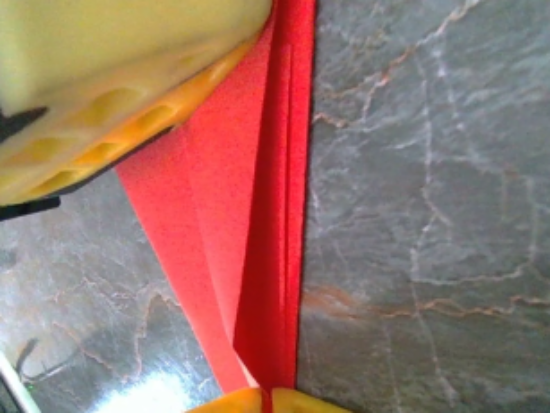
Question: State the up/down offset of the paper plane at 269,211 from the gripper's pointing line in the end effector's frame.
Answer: Up by 45 mm

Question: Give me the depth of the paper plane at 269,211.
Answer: 78 mm

